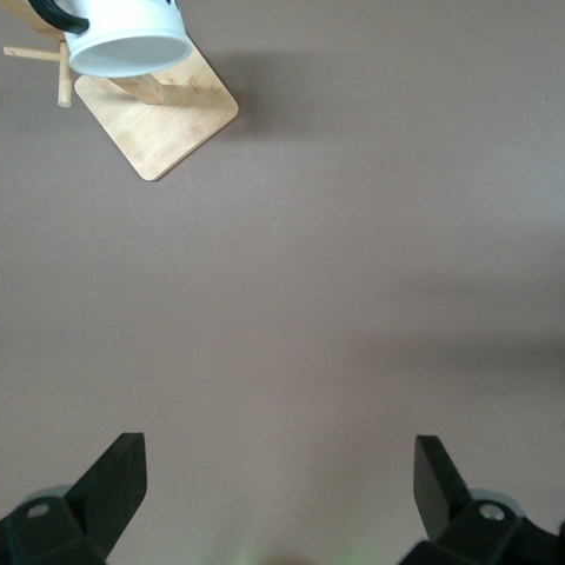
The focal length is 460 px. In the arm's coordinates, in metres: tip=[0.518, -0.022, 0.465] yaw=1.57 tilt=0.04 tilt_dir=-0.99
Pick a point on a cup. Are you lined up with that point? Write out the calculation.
Cup: pixel (127, 34)
Spot straight below the gripper: (313, 294)
Error right in the picture ≈ -0.117 m
Error up in the picture ≈ 0.223 m
Picture right, in the arm's axes = (cos(yaw), sin(yaw)) = (cos(1.57), sin(1.57)) = (0.001, 1.000)
Picture up, in the arm's axes = (-sin(yaw), cos(yaw)) = (-1.000, 0.001)
Move = error right × picture right + error up × picture up = -0.117 × (0.001, 1.000) + 0.223 × (-1.000, 0.001) = (-0.223, -0.117) m
Goal = tip + move = (0.518, -0.022) + (-0.223, -0.117) = (0.295, -0.139) m
Length of the move = √((-0.223)² + (-0.117)²) = 0.252 m
Lined up (within 0.02 m)? 0.252 ≥ 0.02, so no
